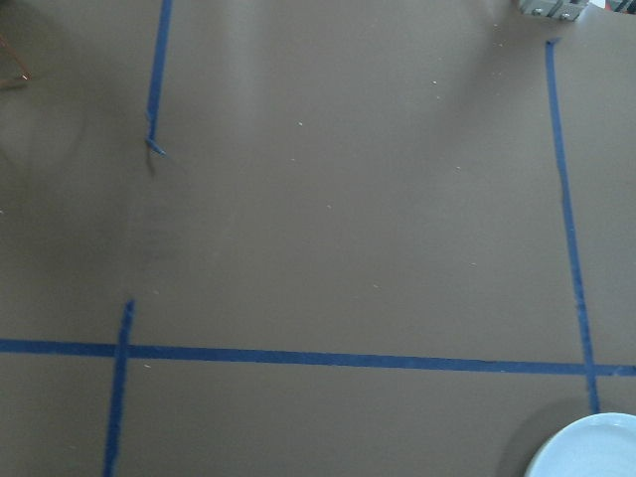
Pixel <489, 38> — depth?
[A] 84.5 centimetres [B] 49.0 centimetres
[B]
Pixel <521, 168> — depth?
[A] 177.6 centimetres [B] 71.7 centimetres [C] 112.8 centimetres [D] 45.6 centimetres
[D]
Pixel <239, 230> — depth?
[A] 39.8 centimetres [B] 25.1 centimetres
[A]
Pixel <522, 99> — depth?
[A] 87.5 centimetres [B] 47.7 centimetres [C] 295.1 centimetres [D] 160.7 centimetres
[B]
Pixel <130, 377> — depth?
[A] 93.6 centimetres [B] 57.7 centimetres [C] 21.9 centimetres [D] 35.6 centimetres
[D]
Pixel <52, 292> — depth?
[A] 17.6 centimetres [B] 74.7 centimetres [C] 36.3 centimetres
[C]
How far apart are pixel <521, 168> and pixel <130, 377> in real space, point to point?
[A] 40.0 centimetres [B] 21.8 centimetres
[A]
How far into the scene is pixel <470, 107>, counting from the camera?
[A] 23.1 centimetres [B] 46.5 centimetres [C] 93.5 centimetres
[B]
